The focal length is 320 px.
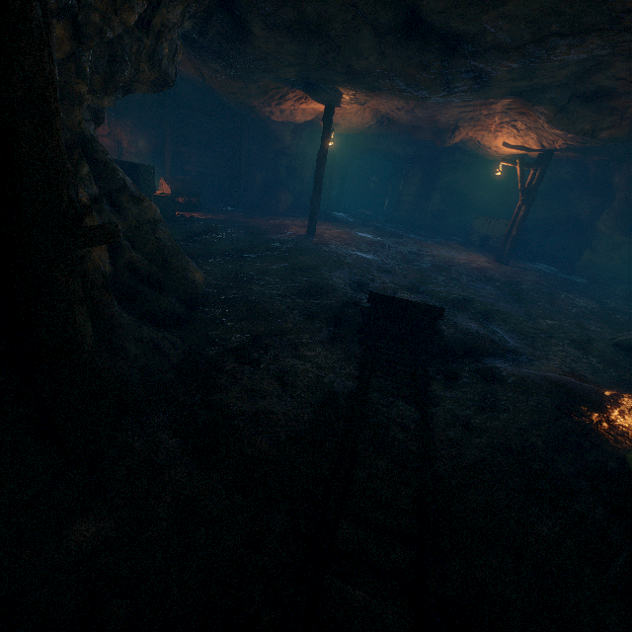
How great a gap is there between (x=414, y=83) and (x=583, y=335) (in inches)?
264

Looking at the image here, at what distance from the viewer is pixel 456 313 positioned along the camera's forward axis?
7.00 meters

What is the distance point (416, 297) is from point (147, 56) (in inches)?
265

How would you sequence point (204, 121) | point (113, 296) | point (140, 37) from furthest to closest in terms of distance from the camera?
point (204, 121) → point (140, 37) → point (113, 296)

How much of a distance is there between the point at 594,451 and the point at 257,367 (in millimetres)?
3963

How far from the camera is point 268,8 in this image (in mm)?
5500

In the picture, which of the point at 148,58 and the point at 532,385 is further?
the point at 148,58

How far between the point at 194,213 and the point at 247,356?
455 inches

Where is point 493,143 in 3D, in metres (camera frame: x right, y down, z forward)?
(7.63, -7.42, 13.60)

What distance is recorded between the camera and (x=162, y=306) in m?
4.46

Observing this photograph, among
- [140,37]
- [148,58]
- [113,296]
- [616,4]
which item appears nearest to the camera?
[113,296]

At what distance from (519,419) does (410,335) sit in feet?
6.11

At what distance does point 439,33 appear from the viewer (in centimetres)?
552

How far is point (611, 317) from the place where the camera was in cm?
895

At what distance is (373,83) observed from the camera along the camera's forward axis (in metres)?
7.78

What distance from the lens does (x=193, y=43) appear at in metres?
7.89

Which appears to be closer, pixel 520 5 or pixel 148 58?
pixel 520 5

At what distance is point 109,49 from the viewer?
4.59 metres

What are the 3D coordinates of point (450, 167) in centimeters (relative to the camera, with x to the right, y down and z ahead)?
(874, -964, 2050)

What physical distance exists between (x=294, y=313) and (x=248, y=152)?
15480mm

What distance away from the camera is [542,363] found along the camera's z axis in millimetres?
5398

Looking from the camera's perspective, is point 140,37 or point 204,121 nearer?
point 140,37

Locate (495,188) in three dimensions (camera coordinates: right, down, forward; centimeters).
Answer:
(1156, -825, 2038)
